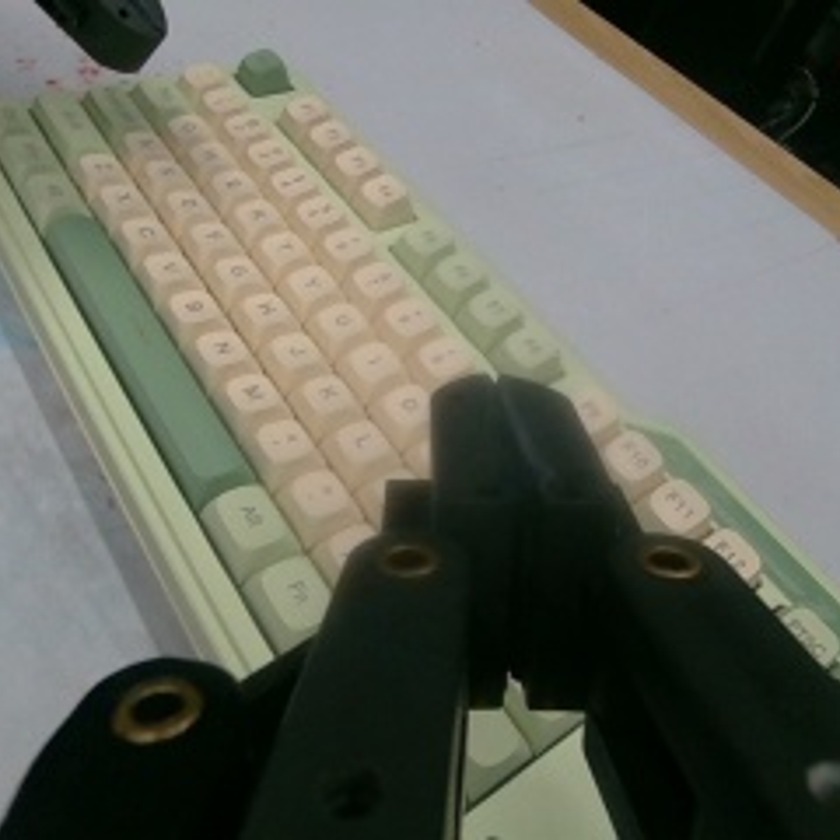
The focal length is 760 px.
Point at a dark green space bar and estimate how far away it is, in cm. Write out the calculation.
Position in the image: (208, 467)
Endpoints: (116, 374), (170, 342)
Span in the image = √((170 - 116)² + (374 - 342)²) = 63 px
Real span ≈ 1.7 cm
Distance = focal length × real span / span in the image = 760 × 1.7 / 63 = 20.5 cm
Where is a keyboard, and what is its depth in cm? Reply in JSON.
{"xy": [257, 295], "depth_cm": 23.7}
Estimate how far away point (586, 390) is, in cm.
23.3
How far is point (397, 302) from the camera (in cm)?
24.6
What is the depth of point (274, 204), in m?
0.27
